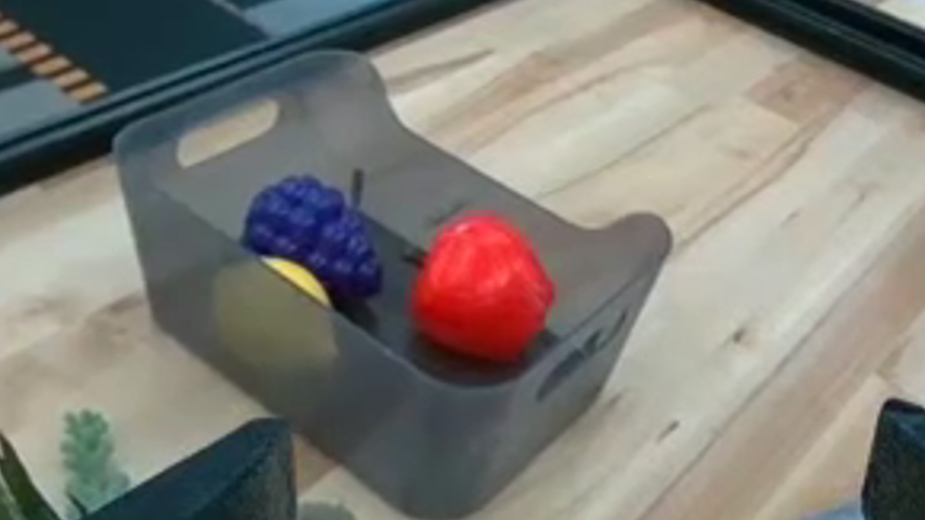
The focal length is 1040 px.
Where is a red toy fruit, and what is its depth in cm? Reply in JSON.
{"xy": [486, 285], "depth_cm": 42.0}
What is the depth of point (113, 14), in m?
2.541
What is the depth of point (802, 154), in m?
0.637
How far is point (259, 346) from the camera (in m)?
0.394
